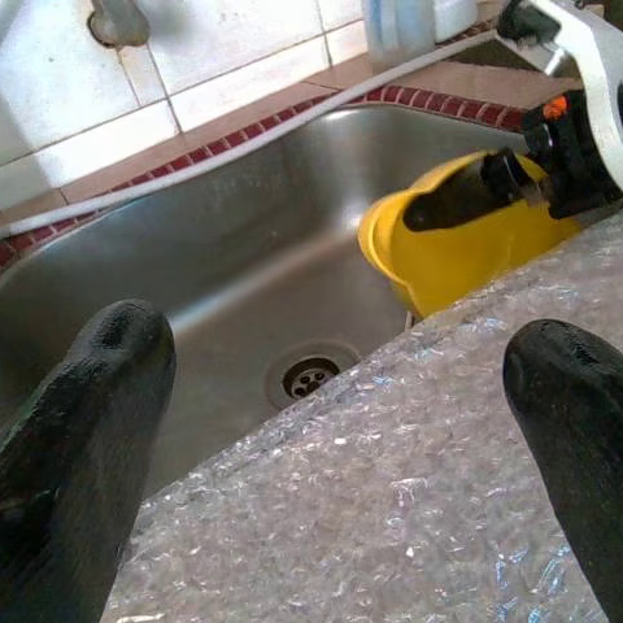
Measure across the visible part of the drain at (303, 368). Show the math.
Real size ≈ 8.0 cm
Opposite edges: (266, 393), (341, 344)
Apparent size = √((341 − 266)² + (393 − 344)²) = 90 px
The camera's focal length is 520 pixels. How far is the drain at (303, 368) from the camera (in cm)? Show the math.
Depth = focal length × real size / apparent size = 520 × 8.0 / 90 = 46.2 cm
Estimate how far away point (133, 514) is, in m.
0.083
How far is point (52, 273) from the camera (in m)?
0.431
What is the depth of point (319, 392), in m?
0.193
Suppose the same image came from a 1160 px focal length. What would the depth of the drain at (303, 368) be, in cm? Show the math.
Depth = focal length × real size / apparent size = 1160 × 8.0 / 90 = 103.1 cm
